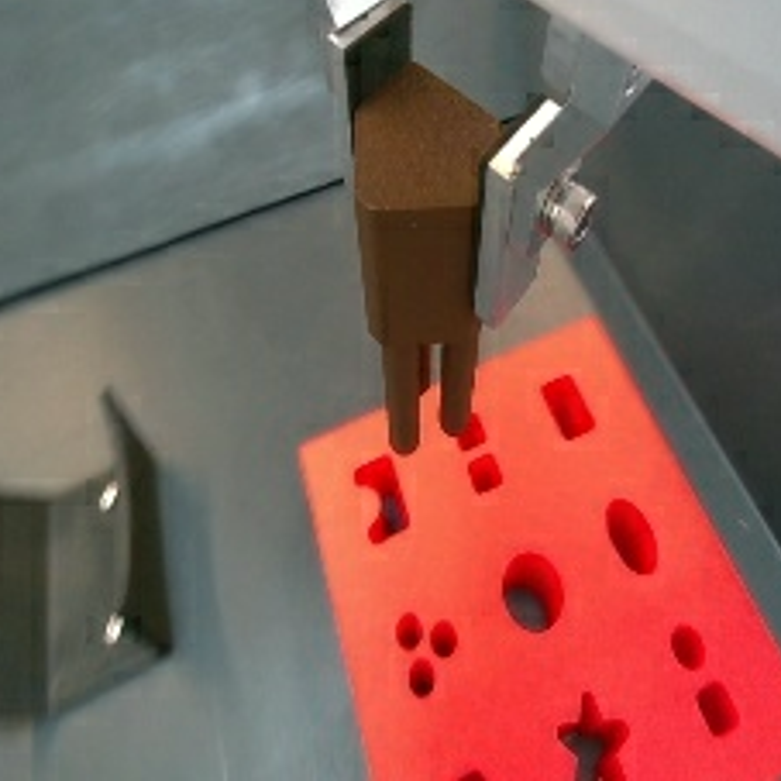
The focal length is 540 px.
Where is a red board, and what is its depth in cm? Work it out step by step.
Position in the image: (531, 579)
Edge pixels: (355, 693), (714, 534)
Apparent size = √((714 - 355)² + (693 - 534)²) = 393 px
Real size ≈ 22.6 cm
Distance from the camera = focal length · real size / apparent size = 540 · 22.6 / 393 = 31.1 cm
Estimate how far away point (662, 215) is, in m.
0.418
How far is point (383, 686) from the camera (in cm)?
29.5
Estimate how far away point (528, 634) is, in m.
0.304
